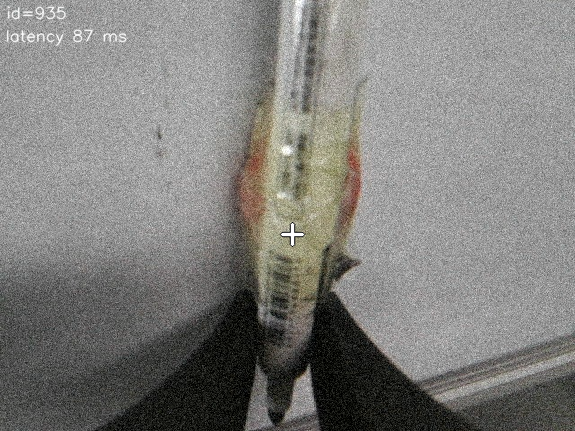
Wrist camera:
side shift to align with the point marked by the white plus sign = right by 0.1 cm
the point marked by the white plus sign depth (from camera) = 8.7 cm
